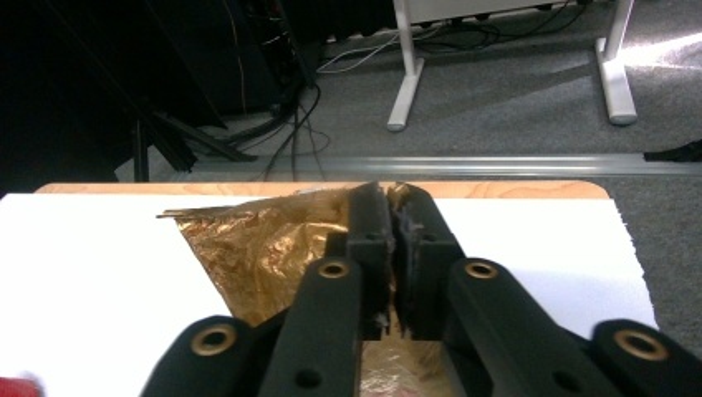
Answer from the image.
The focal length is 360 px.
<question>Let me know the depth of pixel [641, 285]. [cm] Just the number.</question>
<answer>23.2</answer>
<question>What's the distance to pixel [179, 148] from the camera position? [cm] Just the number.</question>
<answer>156.4</answer>
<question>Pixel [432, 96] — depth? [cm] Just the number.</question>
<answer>150.5</answer>
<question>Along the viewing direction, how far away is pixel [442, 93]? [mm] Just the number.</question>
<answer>1503</answer>
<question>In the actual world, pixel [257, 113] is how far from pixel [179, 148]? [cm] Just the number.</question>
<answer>37.8</answer>
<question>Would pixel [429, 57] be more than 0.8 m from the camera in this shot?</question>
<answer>yep</answer>
